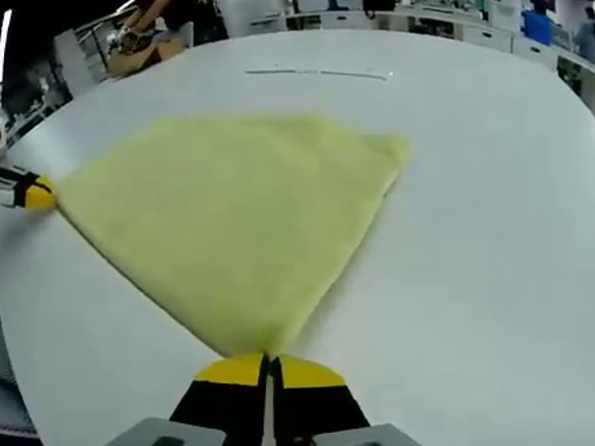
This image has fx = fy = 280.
Input: Is the spot at pixel (175, 237) less than 30 centimetres away from where the picture was taken? Return a boolean.
Output: true
Input: What's the distance from my viewpoint to the spot at pixel (258, 24)? Round it. Use a full sentence.
Output: The distance from the camera to the spot at pixel (258, 24) is 232 centimetres.
Input: Quick one: depth of the spot at pixel (381, 219)? Round it. Use a full sentence.
Output: From the look of it, the spot at pixel (381, 219) is 18 centimetres from the camera.
Input: Estimate the distance from the camera to the cloth at (228, 211). Round it. Use a full sentence.
Output: Along the camera's viewing axis, the cloth at (228, 211) is 19 centimetres out.
Input: Range to the spot at pixel (131, 105)? Round it. Use a full sentence.
Output: The photo places the spot at pixel (131, 105) at a depth of 53 centimetres.
Input: Please verify whether the lens is less than 9.7 centimetres from the spot at pixel (212, 305). Return a boolean.
Output: false
Input: Could you check which is nearer to the camera, the spot at pixel (37, 309) or the spot at pixel (285, 11)? Use a full sentence.
Output: Between the spot at pixel (37, 309) and the spot at pixel (285, 11), the one closer to the camera is the spot at pixel (37, 309).
